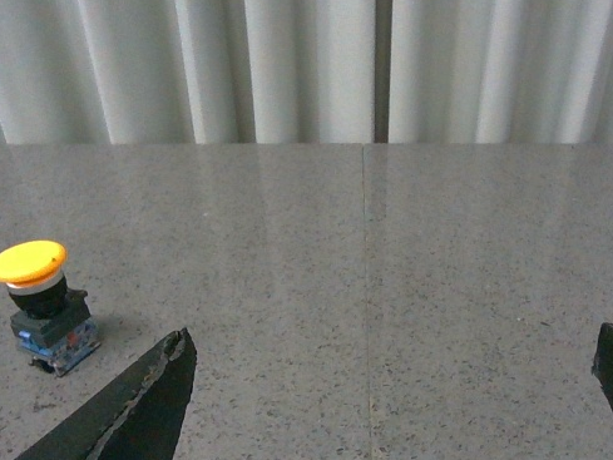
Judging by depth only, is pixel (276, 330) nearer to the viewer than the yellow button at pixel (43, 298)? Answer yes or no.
No.
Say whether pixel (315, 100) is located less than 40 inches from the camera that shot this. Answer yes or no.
Yes.
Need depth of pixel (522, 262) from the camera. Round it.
Pixel (522, 262) sits about 16 inches away.
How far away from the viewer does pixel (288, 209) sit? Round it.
19 inches from the camera.
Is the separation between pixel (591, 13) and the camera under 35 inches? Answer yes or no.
Yes.
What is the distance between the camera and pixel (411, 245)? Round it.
17 inches, roughly.
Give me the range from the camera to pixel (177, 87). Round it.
Its depth is about 27 inches.
